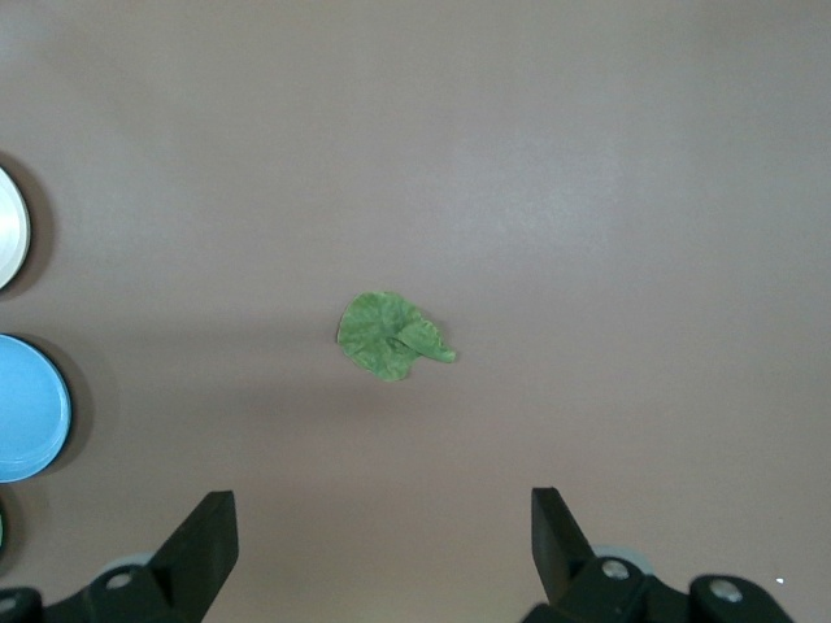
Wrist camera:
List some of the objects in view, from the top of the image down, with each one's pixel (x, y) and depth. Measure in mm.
white plate: [14, 223]; 617 mm
green leaf: [383, 332]; 634 mm
blue plate: [35, 408]; 657 mm

